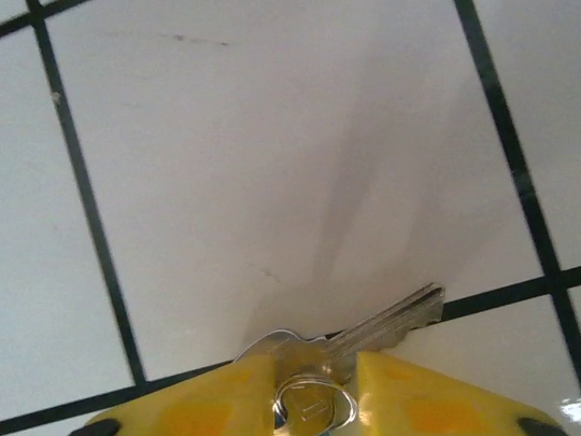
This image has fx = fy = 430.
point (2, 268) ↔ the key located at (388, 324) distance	4.0 inches
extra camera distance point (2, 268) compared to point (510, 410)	2.1 inches
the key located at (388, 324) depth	3.8 inches
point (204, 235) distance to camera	4.1 inches
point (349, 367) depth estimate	3.8 inches
